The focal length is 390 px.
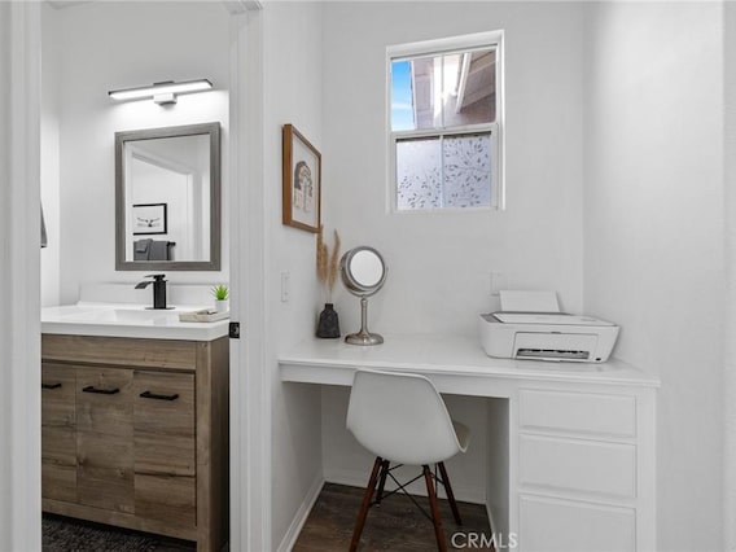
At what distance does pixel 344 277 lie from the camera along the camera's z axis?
6.26 feet

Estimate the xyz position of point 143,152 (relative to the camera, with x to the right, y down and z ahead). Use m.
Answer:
(-1.30, -0.72, 2.21)

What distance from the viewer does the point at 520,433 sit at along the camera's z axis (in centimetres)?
141

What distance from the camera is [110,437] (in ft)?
5.17

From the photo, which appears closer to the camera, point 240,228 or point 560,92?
point 240,228

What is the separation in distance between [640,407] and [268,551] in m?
1.40

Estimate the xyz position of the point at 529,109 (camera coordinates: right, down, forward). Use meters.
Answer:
(0.83, -0.86, 2.06)

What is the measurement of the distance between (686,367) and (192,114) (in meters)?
2.45

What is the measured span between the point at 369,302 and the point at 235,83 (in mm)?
1278

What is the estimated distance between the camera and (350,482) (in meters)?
2.15

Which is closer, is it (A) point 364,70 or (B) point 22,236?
(B) point 22,236

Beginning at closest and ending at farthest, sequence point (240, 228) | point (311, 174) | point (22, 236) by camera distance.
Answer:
1. point (22, 236)
2. point (240, 228)
3. point (311, 174)

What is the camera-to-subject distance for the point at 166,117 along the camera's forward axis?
7.18 feet

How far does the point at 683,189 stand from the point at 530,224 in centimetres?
89

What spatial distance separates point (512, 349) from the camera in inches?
62.5

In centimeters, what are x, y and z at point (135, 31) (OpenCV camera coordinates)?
(-136, -143, 224)

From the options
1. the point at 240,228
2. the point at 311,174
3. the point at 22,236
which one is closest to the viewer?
the point at 22,236

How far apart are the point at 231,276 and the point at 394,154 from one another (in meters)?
1.28

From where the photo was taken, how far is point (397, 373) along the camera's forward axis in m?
1.38

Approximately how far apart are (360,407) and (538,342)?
0.74 metres

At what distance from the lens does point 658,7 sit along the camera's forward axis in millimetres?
1296

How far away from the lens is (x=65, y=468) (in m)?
1.62

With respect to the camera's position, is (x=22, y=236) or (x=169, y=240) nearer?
(x=22, y=236)
